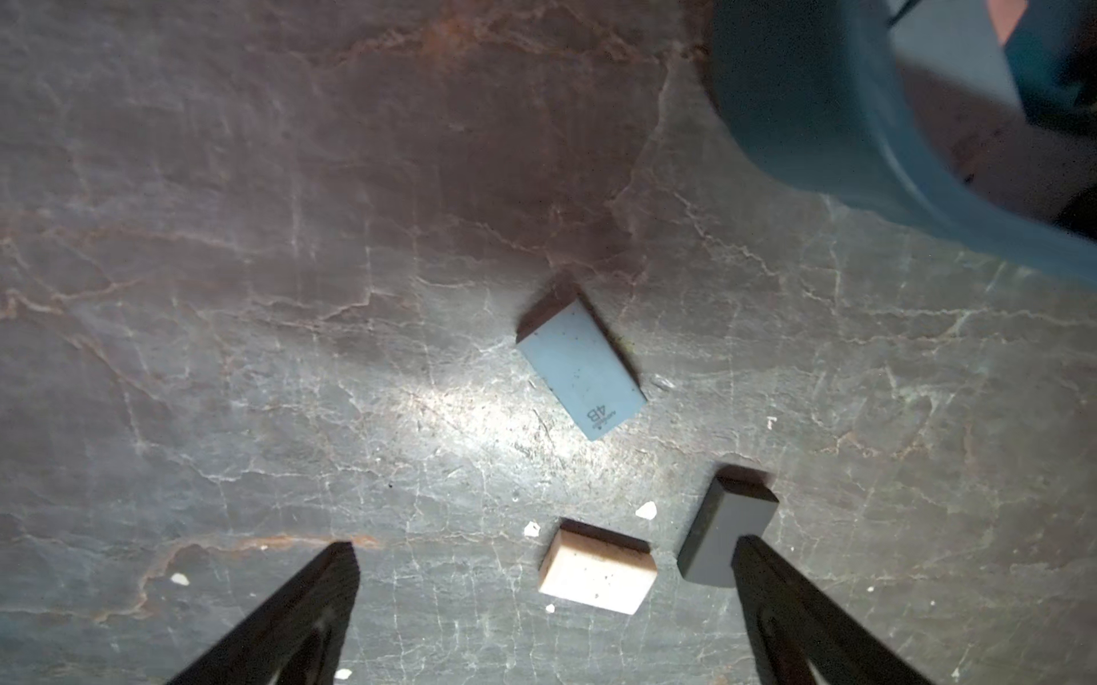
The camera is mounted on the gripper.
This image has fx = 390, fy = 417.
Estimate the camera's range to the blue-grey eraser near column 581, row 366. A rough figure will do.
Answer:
~13cm
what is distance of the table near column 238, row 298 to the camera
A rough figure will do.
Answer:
~12cm
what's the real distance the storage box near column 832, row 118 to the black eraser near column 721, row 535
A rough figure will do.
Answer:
~14cm
